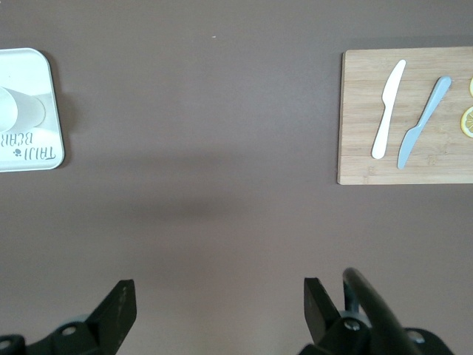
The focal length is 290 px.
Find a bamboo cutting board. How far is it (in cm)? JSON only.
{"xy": [377, 171], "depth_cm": 52.5}
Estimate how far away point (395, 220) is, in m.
0.556
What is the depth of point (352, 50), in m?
0.490
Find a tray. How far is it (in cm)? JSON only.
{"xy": [44, 74], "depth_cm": 52.1}
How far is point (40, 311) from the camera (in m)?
0.617
